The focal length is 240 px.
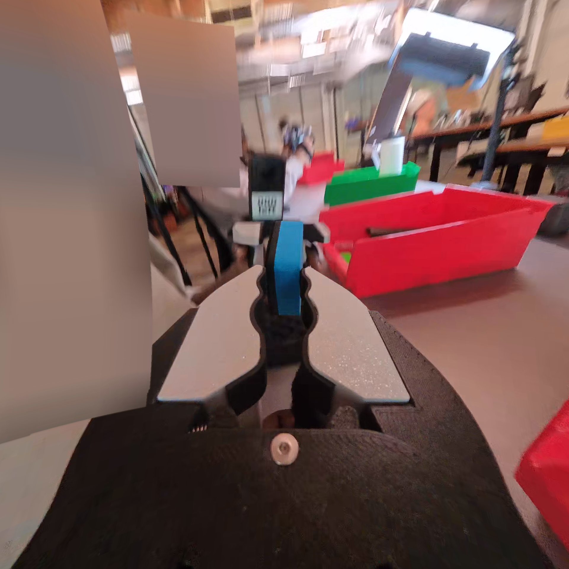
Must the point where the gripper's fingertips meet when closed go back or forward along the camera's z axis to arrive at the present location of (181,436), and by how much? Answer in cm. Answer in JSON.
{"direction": "back", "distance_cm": 9.3}

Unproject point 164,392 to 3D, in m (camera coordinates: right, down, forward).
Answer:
(-0.032, 0.029, 0.064)

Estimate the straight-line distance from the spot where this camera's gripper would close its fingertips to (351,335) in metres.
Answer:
0.071

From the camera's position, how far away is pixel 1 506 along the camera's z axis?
0.371ft

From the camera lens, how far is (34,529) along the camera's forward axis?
0.377ft

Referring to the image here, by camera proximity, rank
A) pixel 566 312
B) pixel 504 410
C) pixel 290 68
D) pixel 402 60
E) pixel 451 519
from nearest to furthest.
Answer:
pixel 451 519, pixel 504 410, pixel 566 312, pixel 402 60, pixel 290 68

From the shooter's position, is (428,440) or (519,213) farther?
(519,213)

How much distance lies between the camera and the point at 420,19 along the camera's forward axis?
0.629 meters

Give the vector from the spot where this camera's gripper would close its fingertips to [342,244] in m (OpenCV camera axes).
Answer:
(0.118, -0.073, 0.341)

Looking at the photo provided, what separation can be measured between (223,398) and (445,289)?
1.325 ft

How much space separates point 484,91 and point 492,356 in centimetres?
488.7

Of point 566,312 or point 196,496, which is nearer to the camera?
point 196,496

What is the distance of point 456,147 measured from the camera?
3.478m

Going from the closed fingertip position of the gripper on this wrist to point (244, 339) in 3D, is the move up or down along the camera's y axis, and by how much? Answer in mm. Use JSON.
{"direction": "down", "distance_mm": 27}

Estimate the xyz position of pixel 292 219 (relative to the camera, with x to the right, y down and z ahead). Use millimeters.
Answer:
(28, -241, 881)

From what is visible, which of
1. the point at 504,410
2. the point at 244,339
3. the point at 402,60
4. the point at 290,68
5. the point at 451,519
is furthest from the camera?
the point at 290,68

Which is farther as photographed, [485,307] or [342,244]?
[342,244]

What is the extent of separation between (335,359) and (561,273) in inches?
19.11

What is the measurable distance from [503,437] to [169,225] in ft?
15.679

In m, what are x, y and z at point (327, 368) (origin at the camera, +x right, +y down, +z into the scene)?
(0.013, 0.025, 0.072)

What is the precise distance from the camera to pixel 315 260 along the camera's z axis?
22.7 cm

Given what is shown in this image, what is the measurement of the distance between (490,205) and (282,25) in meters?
4.950

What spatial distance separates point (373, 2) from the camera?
3.555 meters

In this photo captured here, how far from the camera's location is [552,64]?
145.14 inches

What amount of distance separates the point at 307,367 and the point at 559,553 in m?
0.212

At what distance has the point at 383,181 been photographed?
763 mm

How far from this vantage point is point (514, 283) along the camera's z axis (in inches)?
13.93
